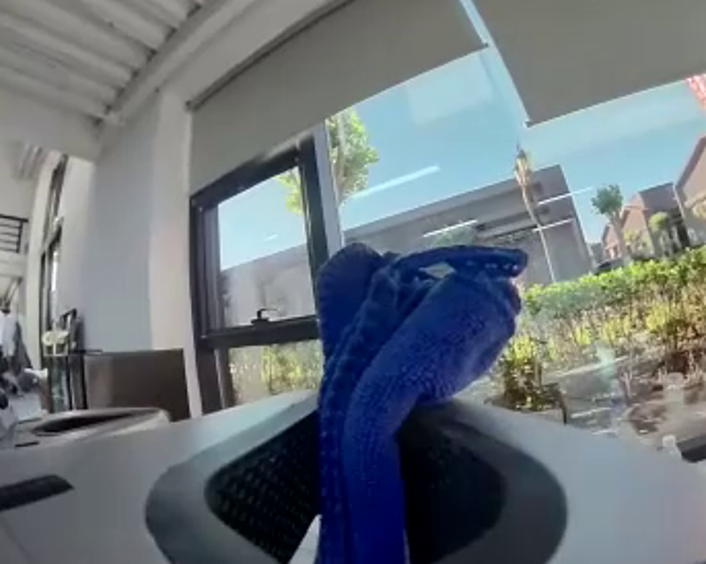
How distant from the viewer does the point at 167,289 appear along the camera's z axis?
5.113ft

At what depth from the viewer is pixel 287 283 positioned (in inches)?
56.36

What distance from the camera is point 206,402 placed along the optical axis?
5.383 ft

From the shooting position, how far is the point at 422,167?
3.699ft

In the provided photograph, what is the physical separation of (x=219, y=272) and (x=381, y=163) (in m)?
1.093

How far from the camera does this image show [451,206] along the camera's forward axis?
3.535 feet

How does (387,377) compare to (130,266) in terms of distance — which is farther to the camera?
(130,266)

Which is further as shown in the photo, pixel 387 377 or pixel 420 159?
pixel 420 159

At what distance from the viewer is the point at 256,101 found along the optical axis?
142.9 centimetres

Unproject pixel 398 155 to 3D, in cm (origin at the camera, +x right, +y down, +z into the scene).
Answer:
(18.4, -51.0, 117.8)

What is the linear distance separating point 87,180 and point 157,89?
1.282 m

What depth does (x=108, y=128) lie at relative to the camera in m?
2.030

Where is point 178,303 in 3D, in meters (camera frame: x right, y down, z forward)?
(-0.959, 0.138, 1.598)

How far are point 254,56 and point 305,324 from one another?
4.905ft

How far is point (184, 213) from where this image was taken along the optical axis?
1.680 m

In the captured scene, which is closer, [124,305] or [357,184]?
[357,184]

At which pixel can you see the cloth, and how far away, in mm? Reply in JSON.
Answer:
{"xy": [398, 355], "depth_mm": 84}

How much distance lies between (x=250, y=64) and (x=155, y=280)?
132.4 centimetres
